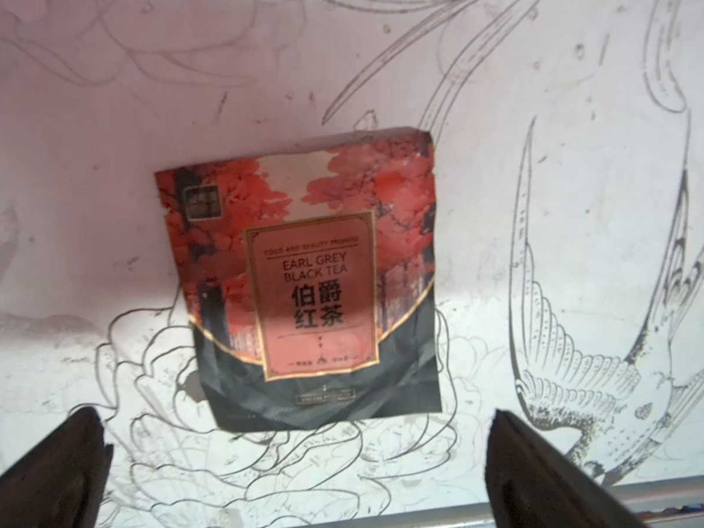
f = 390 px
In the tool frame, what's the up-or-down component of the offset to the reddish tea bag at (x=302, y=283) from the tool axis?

up by 0.5 inches

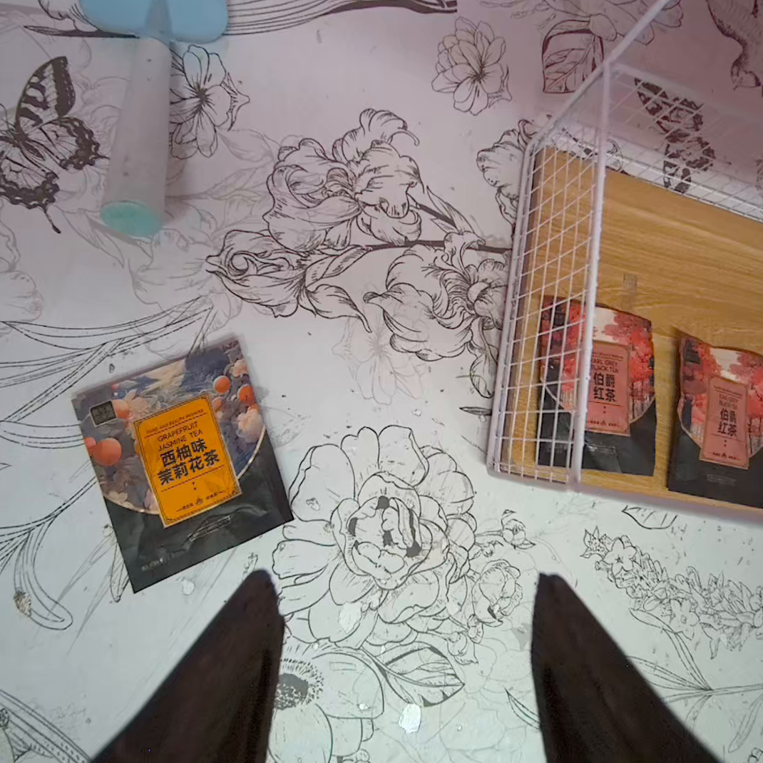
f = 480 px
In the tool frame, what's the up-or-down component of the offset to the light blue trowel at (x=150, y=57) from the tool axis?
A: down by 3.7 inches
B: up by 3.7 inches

B

